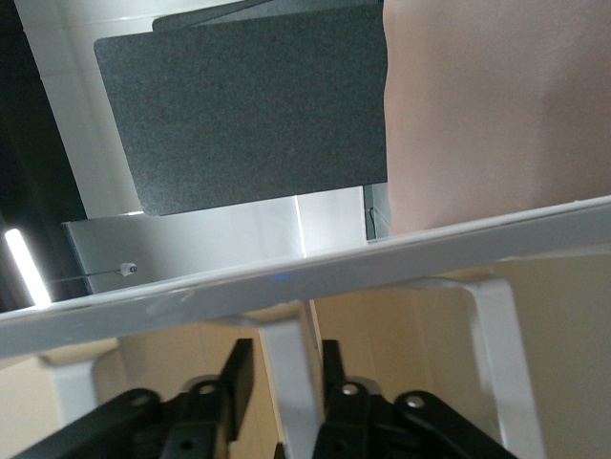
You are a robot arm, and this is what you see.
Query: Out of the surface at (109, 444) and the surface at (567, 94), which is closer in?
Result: surface at (109, 444)
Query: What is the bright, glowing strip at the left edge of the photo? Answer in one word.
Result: Light
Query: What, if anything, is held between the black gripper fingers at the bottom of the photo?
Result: The gripper doesn't appear to be holding anything.
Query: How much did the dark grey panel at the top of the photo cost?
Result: The photo can't show what the panel cost.
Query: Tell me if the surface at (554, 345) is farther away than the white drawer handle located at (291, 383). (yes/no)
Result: yes
